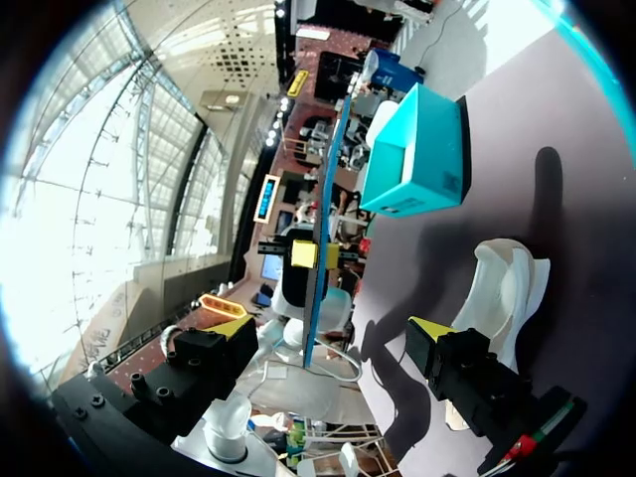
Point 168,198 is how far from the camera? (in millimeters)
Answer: 4257
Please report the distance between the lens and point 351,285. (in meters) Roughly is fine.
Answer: 2.55
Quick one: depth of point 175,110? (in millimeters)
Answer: 3496
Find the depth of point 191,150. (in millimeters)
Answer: 4658
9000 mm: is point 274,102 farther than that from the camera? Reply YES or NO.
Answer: NO
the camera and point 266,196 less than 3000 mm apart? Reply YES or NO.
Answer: NO
